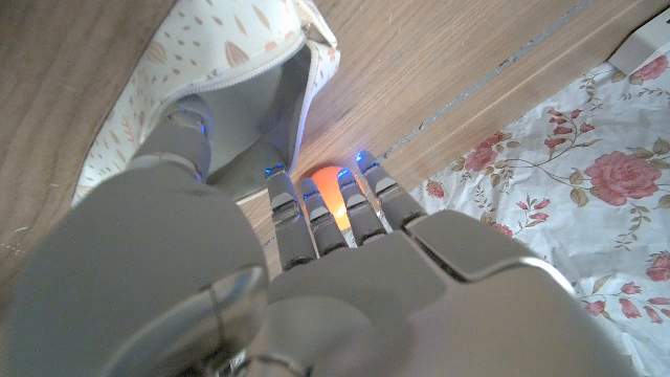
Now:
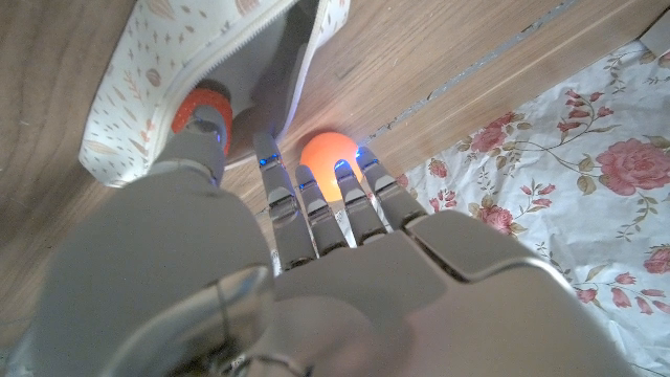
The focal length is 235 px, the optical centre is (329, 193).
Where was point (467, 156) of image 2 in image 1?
[462, 176]
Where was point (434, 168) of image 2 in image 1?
[432, 189]
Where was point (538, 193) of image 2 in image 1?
[534, 207]
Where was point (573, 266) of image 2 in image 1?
[577, 279]
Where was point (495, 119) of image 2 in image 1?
[485, 140]
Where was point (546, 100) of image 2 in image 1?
[531, 119]
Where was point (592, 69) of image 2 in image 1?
[568, 89]
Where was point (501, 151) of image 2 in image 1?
[494, 169]
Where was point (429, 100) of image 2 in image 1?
[421, 129]
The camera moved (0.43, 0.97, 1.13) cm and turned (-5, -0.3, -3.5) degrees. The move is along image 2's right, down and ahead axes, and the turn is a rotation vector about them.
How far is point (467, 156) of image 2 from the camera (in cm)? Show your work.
Same point in image 1: (462, 176)
Lens distortion: small
With the camera's turn undone = (462, 176) rotated by (5, 0.3, 3.5) degrees = (466, 163)
Parallax in y = 163 - 156 = 7 px, too small to triangulate
Estimated depth: about 48.9 cm
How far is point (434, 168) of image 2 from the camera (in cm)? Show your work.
Same point in image 1: (432, 189)
Lens distortion: small
With the camera's turn undone = (432, 189) rotated by (5, 0.3, 3.5) degrees = (435, 175)
Parallax in y = 175 - 168 = 7 px, too small to triangulate
Estimated depth: about 52.1 cm
